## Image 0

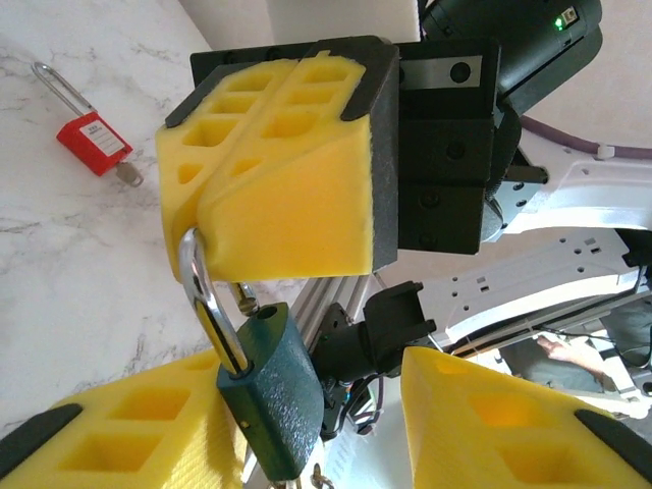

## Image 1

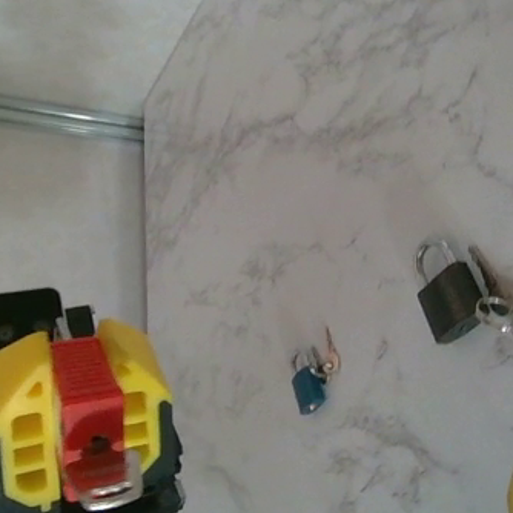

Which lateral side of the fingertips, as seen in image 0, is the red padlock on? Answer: left
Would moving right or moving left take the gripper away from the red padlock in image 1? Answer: right
